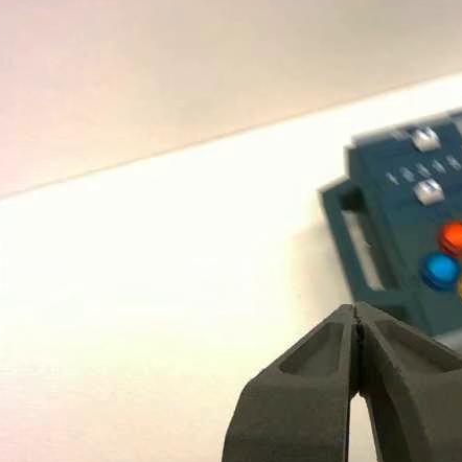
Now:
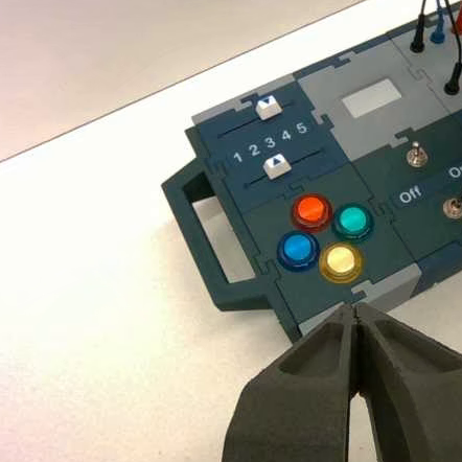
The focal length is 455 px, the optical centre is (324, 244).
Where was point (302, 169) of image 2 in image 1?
[451, 199]
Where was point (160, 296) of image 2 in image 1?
[291, 292]
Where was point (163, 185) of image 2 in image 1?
[318, 190]
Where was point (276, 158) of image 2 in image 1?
[428, 185]
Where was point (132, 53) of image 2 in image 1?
[301, 77]
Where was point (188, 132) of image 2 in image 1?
[347, 148]
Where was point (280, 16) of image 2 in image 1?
[433, 63]
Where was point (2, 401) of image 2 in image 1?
[139, 357]
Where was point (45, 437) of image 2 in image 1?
[171, 398]
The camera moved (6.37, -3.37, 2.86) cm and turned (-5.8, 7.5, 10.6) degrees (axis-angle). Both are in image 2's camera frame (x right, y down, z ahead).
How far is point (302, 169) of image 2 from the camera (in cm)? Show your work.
Match in image 1: (451, 199)
Lens distortion: small
Without the rotation = (451, 199) rotated by (5.8, -7.5, -10.6) degrees = (376, 137)
Disparity in x = 376 - 302 = 74 px
Pixels from centre = 376 - 324 = 52 px
Depth = (focal length * move right - pixels from centre * move ahead) / disparity = (455 * 6.37 - 52 * 2.86) / 74 = (2898.35 - 148.72) / 74 = 2749.63 / 74 = 37.2 cm
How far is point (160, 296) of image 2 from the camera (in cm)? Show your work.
Match in image 1: (291, 292)
Lens distortion: small
Without the rotation = (291, 292) rotated by (5.8, -7.5, -10.6) degrees = (236, 257)
Disparity in x = 236 - 160 = 76 px
Pixels from centre = 236 - 324 = -88 px
Depth = (focal length * move right - pixels from centre * move ahead) / disparity = (455 * 6.37 - (-88) * 2.86) / 76 = (2898.35 - (-251.68)) / 76 = 3150.03 / 76 = 41.4 cm
